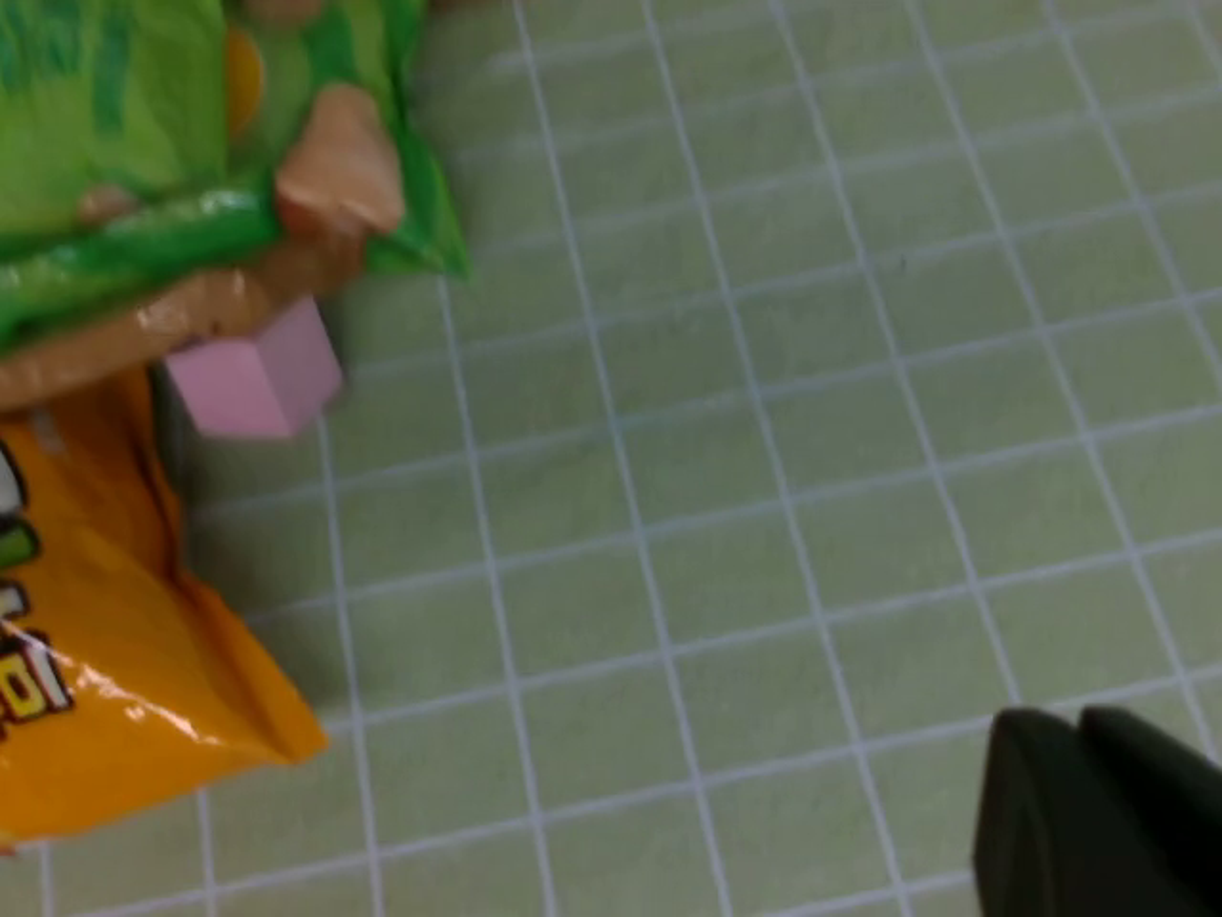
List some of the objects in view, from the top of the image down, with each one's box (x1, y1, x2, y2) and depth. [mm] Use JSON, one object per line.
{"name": "green snack bag", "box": [0, 0, 227, 254], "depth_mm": 317}
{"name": "green snack bag", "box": [0, 0, 468, 350], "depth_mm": 374}
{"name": "pink block", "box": [166, 298, 342, 437], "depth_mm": 357}
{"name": "orange snack bag", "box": [0, 371, 325, 846], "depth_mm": 303}

